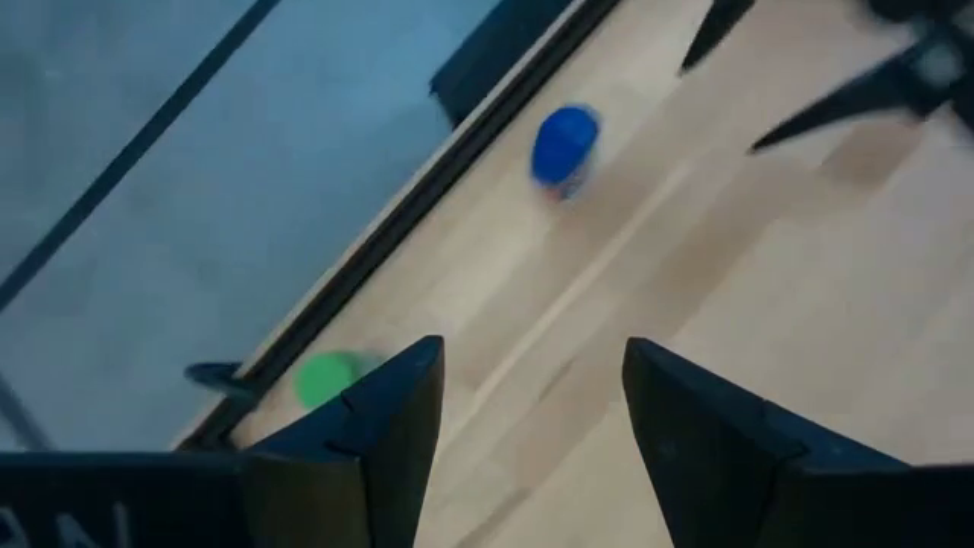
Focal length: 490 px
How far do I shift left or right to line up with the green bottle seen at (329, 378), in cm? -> 12.9 cm left
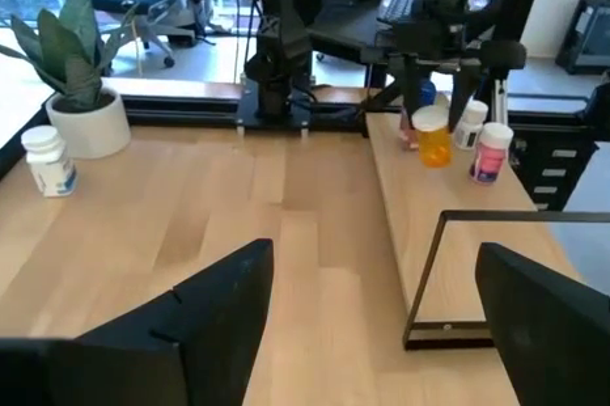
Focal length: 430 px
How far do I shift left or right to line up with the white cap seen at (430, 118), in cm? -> 10.2 cm right
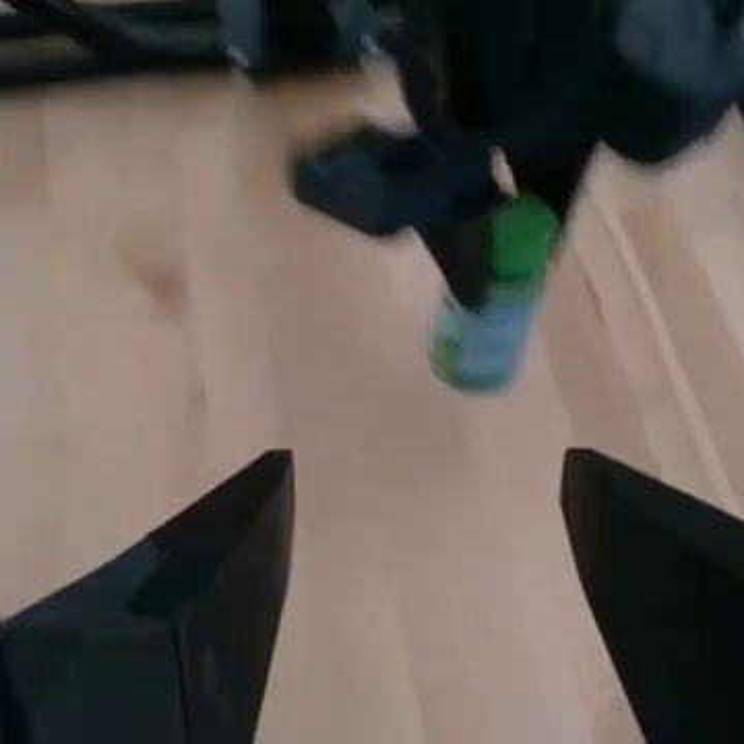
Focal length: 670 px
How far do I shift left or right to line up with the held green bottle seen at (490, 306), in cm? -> 5.0 cm right
